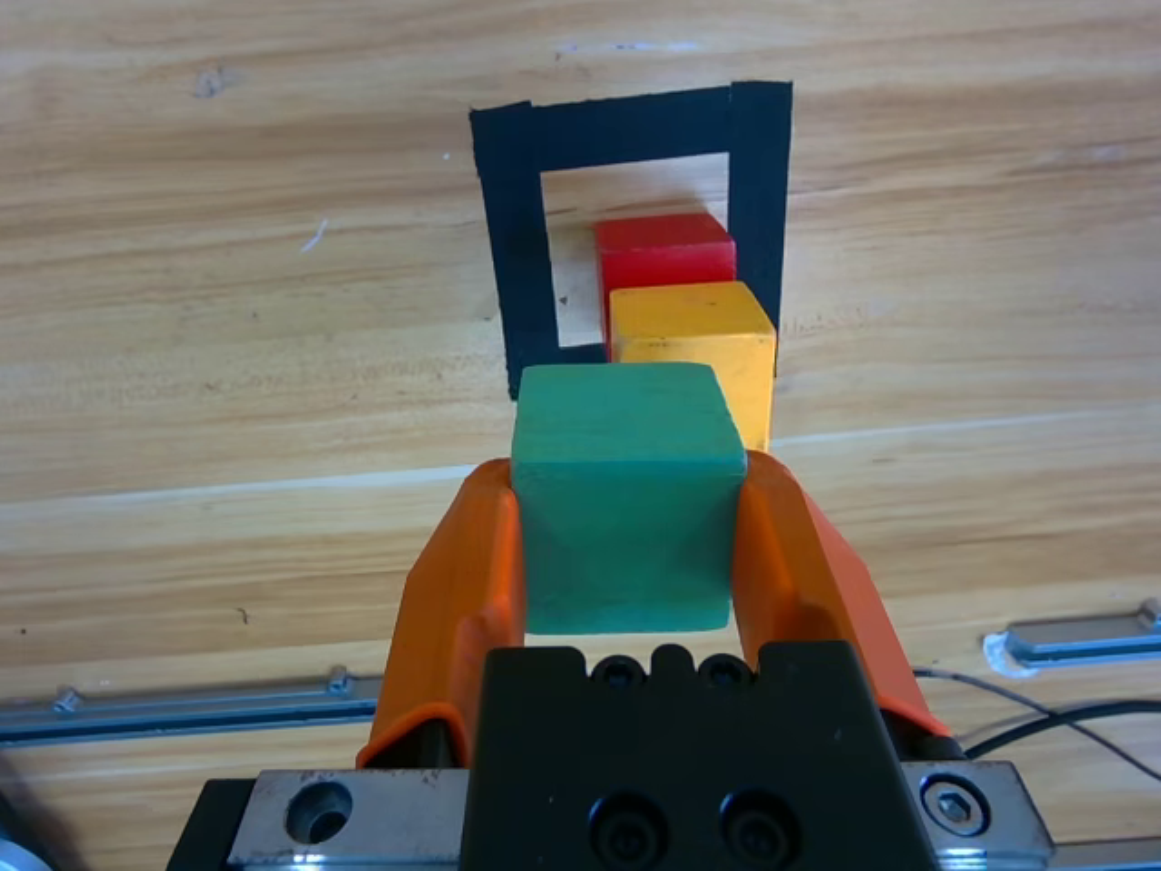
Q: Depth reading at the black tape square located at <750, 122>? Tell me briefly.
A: That's 22.9 centimeters.
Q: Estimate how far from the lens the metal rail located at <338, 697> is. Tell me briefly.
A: The camera is 33.8 centimeters from the metal rail located at <338, 697>.
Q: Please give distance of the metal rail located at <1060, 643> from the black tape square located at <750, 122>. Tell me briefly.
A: Around 28.1 centimeters, point to point.
